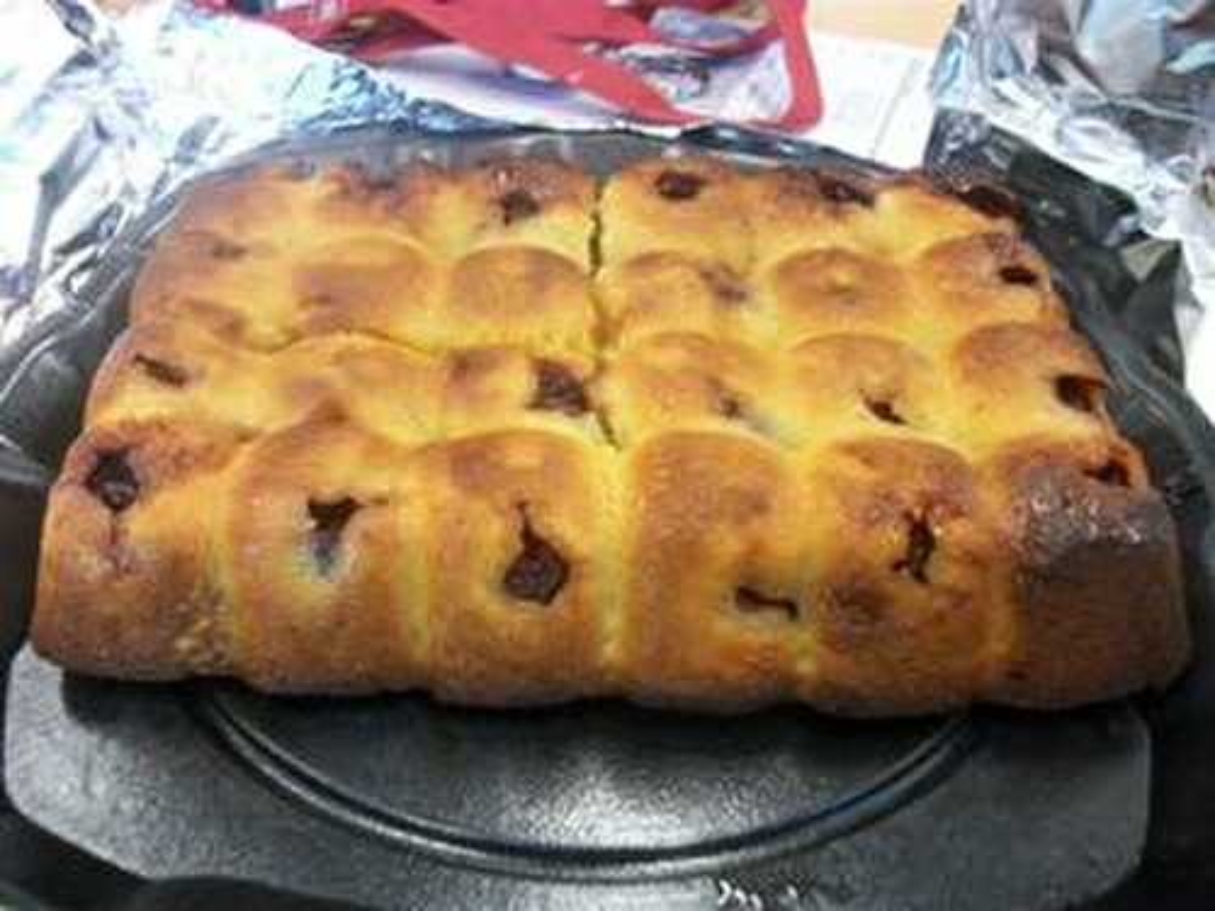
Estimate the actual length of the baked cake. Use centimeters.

25.0cm.

